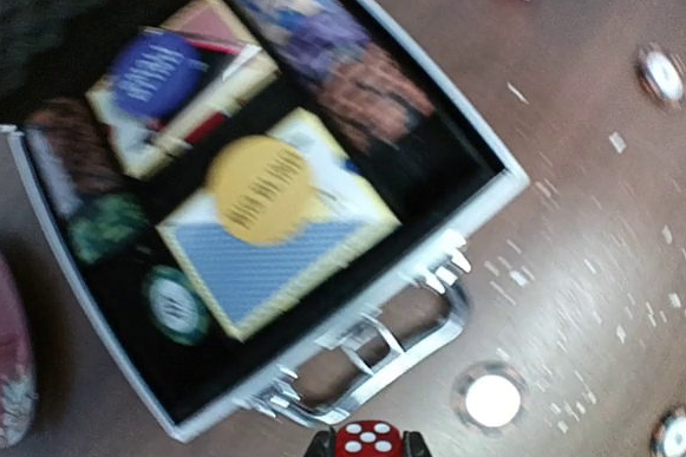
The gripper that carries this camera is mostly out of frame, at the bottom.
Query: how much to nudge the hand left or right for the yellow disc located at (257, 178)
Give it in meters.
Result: Left by 0.049m
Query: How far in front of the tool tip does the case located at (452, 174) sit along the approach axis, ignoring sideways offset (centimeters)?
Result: 10.7cm
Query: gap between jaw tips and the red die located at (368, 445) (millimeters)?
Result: 10mm
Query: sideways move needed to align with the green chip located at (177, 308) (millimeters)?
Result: Left by 93mm
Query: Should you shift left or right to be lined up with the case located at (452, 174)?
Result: Right
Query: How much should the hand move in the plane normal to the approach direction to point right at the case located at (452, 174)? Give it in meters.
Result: Right by 0.037m, up by 0.044m
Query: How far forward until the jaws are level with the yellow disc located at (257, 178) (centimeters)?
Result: 10.2cm
